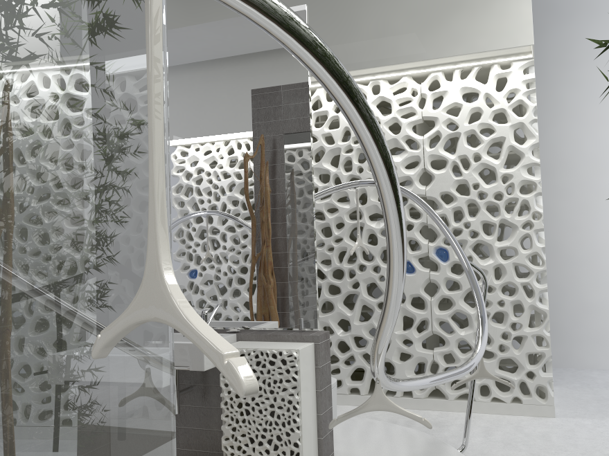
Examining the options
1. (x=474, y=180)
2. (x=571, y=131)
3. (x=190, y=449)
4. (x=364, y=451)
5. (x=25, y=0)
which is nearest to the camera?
(x=25, y=0)

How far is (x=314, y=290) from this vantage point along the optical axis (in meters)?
3.68

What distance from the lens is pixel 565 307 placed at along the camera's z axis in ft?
24.1

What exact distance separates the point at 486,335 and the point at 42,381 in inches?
115

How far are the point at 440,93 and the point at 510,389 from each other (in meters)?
2.73

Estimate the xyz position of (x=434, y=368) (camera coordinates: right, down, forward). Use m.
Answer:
(1.31, 1.41, 6.21)

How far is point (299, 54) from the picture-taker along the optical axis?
1.11 meters

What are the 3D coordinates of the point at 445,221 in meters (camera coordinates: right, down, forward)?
(1.55, -0.08, 6.75)

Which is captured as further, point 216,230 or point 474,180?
point 474,180

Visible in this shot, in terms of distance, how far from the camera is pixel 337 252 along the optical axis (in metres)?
6.01

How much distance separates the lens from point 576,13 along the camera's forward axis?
7.37 metres

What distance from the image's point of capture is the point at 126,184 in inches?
75.7

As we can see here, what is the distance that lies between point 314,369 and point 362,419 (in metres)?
1.56

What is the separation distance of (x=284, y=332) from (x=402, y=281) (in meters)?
1.88

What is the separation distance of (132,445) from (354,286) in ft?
17.4

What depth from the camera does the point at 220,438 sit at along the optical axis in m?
3.73

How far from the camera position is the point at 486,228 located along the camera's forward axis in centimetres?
660

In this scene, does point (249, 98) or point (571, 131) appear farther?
point (571, 131)

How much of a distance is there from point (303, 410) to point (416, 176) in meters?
3.00

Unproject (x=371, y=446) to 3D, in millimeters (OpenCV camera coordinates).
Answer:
(449, 1478, 4189)

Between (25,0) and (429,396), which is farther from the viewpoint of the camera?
(429,396)

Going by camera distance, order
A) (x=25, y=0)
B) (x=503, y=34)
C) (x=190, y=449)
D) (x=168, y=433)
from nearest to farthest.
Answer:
(x=25, y=0) → (x=168, y=433) → (x=190, y=449) → (x=503, y=34)

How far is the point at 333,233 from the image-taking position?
6.01 m
